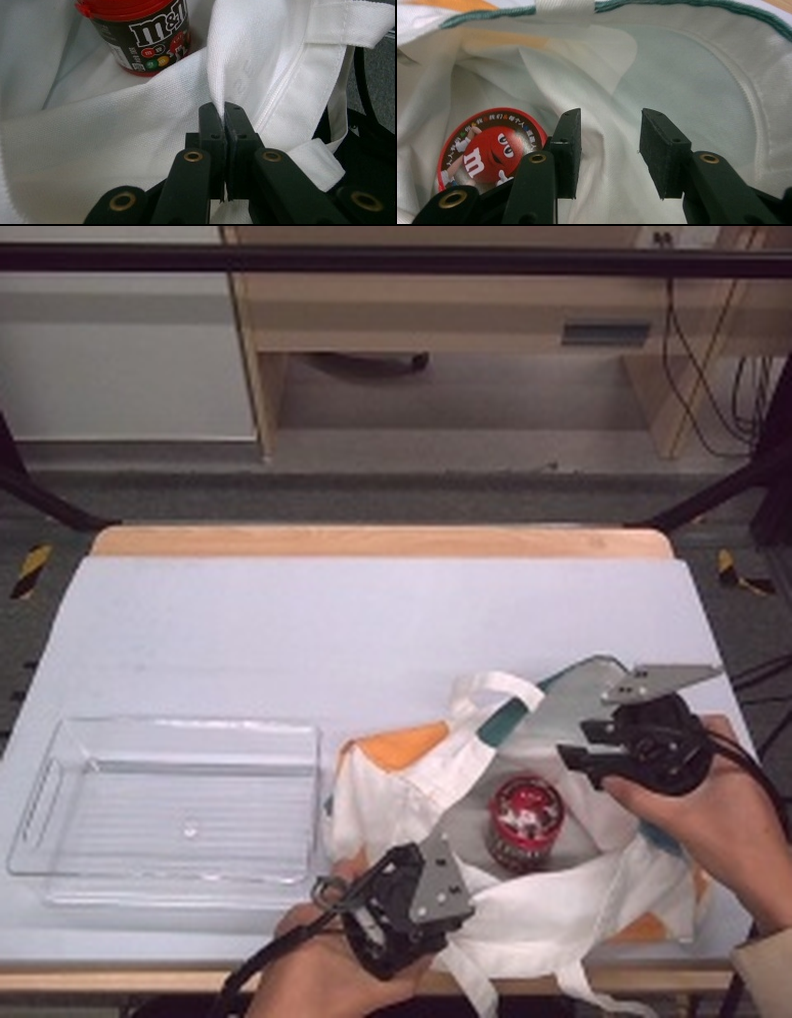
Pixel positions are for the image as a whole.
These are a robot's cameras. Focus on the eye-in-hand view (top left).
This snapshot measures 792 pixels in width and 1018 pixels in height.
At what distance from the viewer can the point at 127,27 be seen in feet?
0.41

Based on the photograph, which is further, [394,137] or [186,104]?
[394,137]

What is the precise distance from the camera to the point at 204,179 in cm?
6.1

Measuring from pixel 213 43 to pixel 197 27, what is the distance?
0.336 feet

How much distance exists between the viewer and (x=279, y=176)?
62 mm

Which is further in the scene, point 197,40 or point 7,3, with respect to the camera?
point 197,40

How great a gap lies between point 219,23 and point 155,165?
8.3cm

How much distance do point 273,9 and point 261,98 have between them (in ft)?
0.17

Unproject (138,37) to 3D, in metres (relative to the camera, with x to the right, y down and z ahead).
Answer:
(-0.036, -0.045, 0.133)

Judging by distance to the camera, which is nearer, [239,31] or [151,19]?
[239,31]

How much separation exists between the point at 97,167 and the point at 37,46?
0.10 meters

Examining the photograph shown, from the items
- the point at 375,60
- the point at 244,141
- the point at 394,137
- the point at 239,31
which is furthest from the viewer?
the point at 375,60

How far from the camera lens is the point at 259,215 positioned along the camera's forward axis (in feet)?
0.23

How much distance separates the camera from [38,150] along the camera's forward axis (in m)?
0.11

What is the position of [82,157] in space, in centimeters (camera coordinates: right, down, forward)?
(-6.1, 2.4, 11.8)

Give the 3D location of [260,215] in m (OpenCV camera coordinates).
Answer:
(0.020, 0.033, 0.071)

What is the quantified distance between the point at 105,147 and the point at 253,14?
0.10 metres

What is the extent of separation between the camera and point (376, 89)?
0.79m

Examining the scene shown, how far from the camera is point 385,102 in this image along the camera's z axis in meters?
0.77

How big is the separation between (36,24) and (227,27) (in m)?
0.14

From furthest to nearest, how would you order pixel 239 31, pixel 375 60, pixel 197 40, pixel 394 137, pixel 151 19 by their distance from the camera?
pixel 375 60, pixel 394 137, pixel 197 40, pixel 151 19, pixel 239 31

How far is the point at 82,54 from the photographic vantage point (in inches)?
7.15

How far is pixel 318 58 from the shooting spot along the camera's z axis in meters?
0.14
